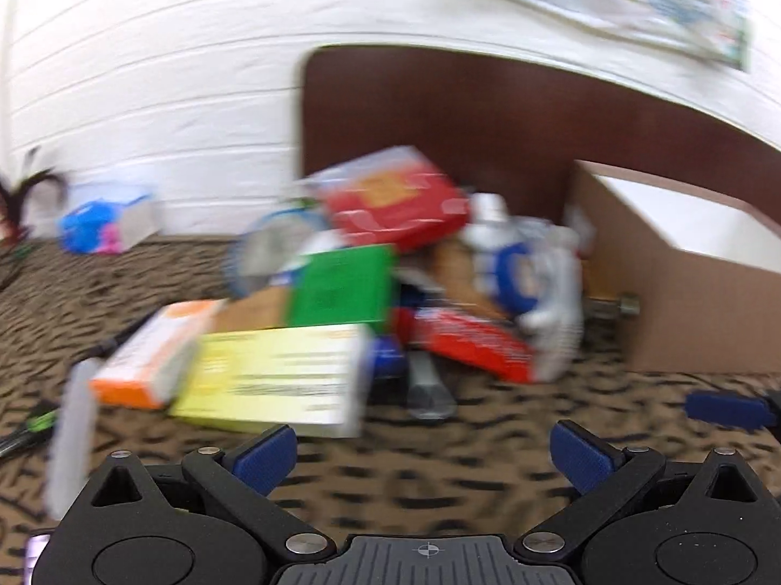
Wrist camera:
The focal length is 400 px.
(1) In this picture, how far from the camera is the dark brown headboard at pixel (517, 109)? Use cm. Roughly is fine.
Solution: 43 cm
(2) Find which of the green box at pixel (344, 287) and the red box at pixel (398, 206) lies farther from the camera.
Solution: The red box
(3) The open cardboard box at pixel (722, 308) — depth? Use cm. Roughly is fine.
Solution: 27 cm
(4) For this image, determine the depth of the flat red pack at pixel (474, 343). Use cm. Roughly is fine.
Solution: 28 cm
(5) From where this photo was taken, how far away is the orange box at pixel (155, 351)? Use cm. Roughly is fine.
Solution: 24 cm
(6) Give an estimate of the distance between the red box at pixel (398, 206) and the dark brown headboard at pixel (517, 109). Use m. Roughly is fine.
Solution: 0.24 m
